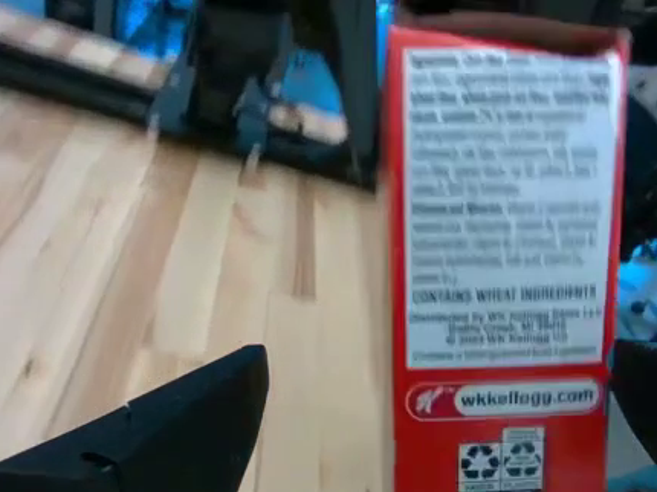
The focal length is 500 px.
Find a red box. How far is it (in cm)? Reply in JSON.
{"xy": [504, 113], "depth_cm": 10.5}
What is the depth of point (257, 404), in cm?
10.1
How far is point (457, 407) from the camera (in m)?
0.116
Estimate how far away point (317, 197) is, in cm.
61.3
